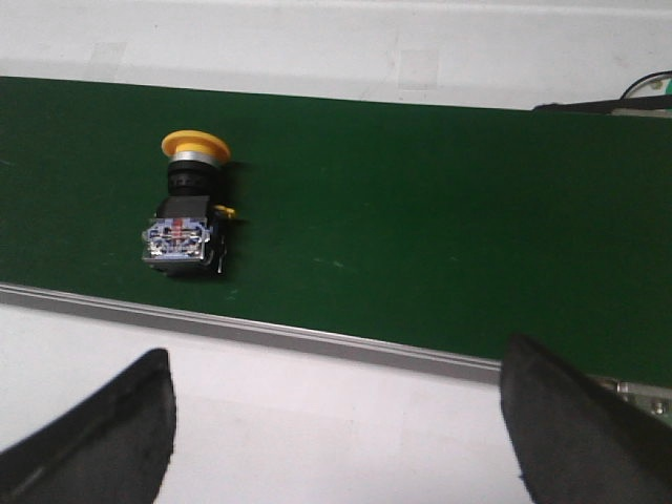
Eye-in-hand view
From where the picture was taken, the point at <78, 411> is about 86 mm away.
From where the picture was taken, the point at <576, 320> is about 256 mm away.
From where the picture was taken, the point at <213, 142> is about 300 mm away.
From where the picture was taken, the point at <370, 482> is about 304 mm away.
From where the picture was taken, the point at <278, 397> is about 331 mm away.
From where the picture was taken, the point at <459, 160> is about 300 mm away.
